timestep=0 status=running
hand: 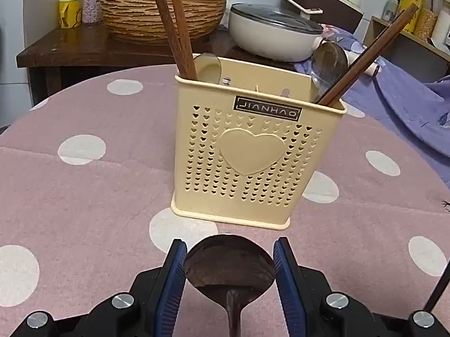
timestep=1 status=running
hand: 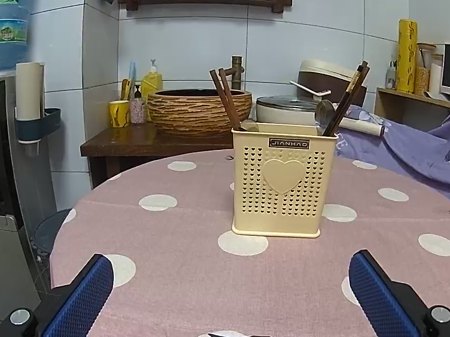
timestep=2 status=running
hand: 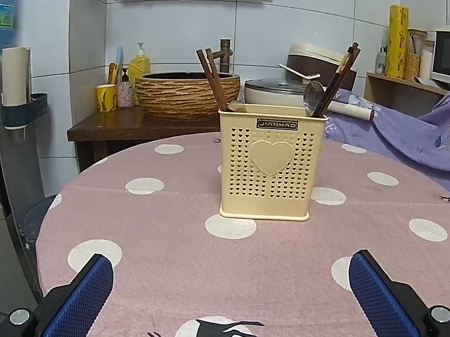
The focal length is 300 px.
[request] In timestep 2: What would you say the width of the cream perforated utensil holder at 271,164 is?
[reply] That'd be about 13.1 cm.
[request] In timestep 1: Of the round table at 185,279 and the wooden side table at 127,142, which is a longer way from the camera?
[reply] The wooden side table.
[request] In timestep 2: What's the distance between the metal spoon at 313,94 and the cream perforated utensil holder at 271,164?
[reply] ~11.8 cm
